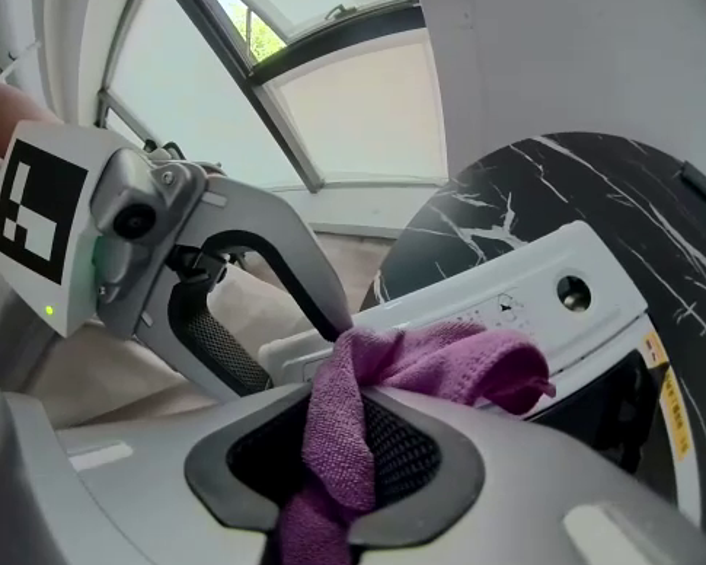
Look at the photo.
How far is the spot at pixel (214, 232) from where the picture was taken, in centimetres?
About 8.8 centimetres.
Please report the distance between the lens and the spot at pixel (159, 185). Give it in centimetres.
It's roughly 7.0 centimetres from the lens.
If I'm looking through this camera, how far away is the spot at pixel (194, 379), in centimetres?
It's about 9.5 centimetres away.
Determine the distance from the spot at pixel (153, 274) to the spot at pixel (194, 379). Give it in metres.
approx 0.059 metres
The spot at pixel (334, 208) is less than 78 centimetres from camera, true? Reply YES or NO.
NO
